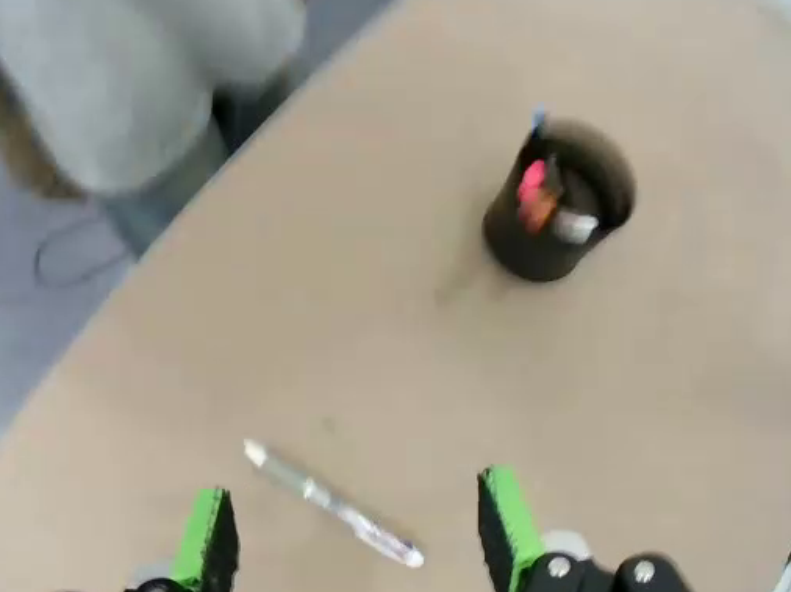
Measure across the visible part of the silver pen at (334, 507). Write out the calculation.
Physical size ≈ 14.4 cm
Opposite edges: (244, 447), (421, 565)
Size in pixels = √((421 − 244)² + (565 − 447)²) = 213 px
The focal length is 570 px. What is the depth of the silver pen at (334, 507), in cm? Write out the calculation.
Distance from the camera = focal length × physical size / size in pixels = 570 × 14.4 / 213 = 38.5 cm
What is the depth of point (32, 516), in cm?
37.1
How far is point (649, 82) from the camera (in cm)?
45.4
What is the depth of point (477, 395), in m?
0.388
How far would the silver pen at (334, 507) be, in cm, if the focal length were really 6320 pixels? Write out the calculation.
Distance from the camera = focal length × physical size / size in pixels = 6320 × 14.4 / 213 = 427.3 cm
